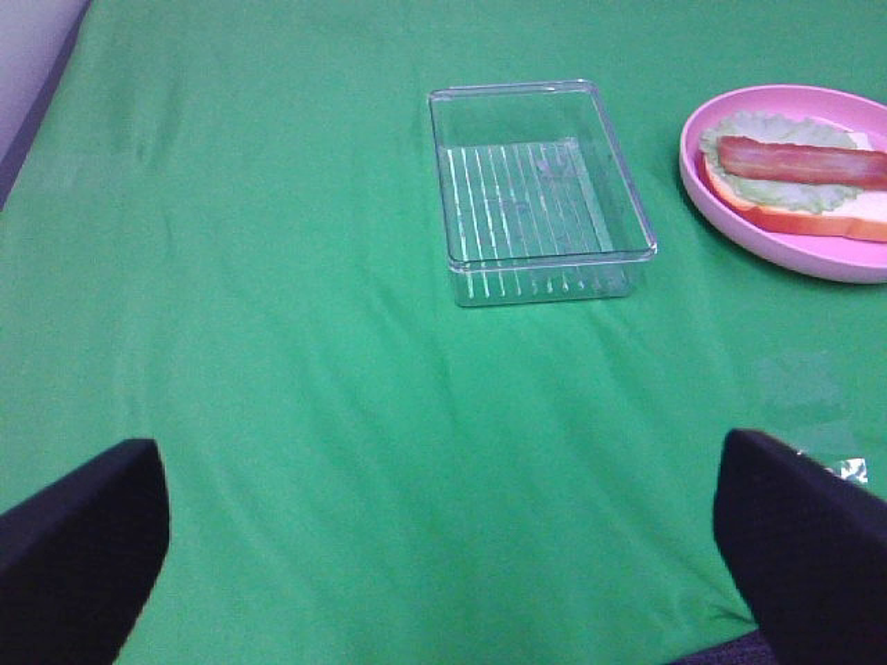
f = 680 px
Question: How far ahead of your fingertips is the crust, counting only the way the gripper faces? Round it. Reply in plain English.
Answer: It's 37 cm.

Question: Suppose you drive the end effector forward by 70 cm. Would you still come up short of the round pink plate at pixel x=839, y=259?
Answer: No.

Question: What's the sideways correction so the jaws line up with the round pink plate? Round it. Reply in plain English.
Answer: Roughly 26 cm right for the round pink plate.

Question: How far do I need to slide sideways to line up with the crust? Round it. Reply in plain English.
Answer: Should be 24 cm right.

